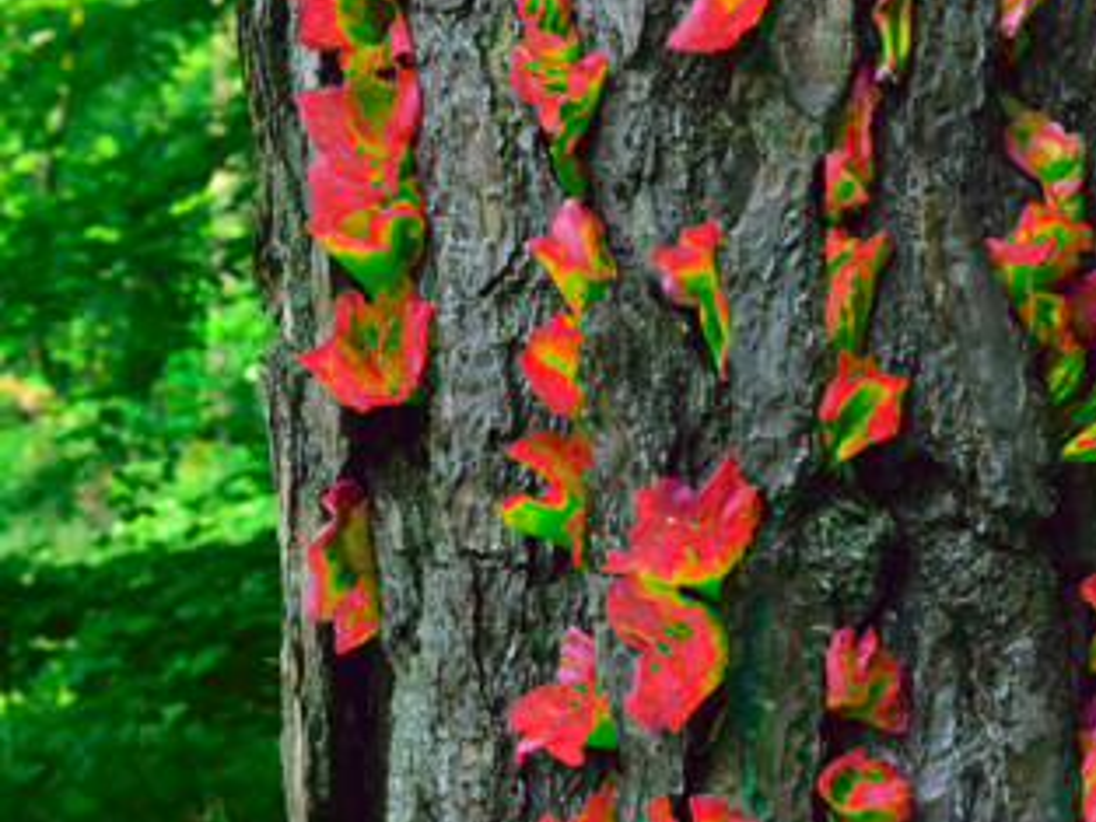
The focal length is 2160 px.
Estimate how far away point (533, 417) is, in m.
0.728
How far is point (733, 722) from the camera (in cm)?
69.8
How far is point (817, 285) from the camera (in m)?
0.691
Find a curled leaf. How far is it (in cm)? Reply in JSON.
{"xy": [344, 568], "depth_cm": 77.4}
